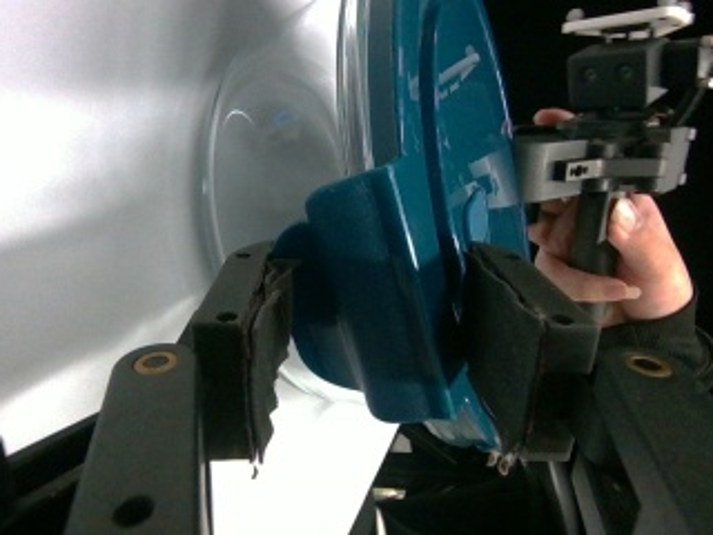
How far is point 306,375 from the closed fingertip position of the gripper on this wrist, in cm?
6.4

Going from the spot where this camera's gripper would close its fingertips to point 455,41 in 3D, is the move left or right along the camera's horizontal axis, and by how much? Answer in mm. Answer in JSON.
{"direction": "right", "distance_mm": 21}

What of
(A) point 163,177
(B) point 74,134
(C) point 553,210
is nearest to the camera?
(B) point 74,134

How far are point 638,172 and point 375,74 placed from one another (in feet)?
0.571

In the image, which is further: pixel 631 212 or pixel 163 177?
pixel 631 212

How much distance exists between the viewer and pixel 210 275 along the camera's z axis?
12.8cm

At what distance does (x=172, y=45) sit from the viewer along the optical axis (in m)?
0.128

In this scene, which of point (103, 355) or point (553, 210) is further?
point (553, 210)

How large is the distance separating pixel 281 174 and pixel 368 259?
97mm

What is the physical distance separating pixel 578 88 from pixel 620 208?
0.248 feet

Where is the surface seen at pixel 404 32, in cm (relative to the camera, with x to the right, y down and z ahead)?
(0.8, -4.2, 8.7)

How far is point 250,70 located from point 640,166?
0.167 metres

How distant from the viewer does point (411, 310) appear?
0.080 metres

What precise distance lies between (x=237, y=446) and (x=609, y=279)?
26.3cm

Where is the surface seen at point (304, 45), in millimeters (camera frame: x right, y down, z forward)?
(-21, -89, 192)

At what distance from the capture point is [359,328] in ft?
0.276

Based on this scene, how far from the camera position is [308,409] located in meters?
0.168

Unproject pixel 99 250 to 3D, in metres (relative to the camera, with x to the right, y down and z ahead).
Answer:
(-0.056, -0.004, 0.102)

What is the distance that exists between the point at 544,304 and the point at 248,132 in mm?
112

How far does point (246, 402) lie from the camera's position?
0.239ft

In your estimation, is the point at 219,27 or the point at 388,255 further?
the point at 219,27

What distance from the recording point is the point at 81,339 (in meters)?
0.096

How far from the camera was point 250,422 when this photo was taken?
75 mm

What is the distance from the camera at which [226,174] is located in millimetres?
137

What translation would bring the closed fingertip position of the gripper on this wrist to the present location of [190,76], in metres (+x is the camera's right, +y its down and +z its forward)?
(-0.050, -0.056, 0.021)

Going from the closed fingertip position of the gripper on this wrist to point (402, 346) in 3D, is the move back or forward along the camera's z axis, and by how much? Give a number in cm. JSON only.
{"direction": "back", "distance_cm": 3.0}

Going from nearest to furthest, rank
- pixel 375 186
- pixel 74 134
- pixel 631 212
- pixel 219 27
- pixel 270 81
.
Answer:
pixel 375 186, pixel 74 134, pixel 219 27, pixel 270 81, pixel 631 212
